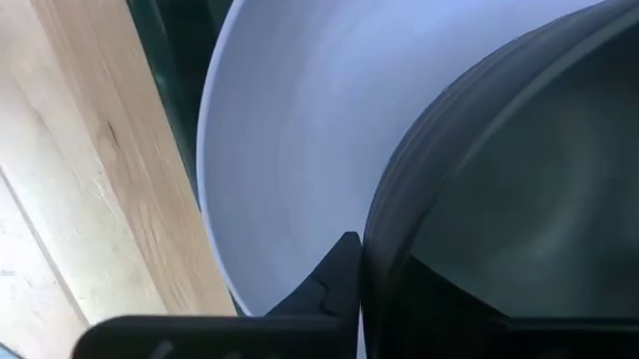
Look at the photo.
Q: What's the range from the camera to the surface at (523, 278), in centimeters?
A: Around 13.2 cm.
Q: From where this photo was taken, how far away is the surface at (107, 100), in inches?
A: Around 5.8 in.
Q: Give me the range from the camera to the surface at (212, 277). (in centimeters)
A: That's 18.2 cm.
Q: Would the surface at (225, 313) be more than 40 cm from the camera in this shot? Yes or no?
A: no
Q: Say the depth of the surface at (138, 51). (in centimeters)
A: It's roughly 14.1 cm from the lens.
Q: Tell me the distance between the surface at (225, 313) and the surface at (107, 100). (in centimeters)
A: 12.0 cm
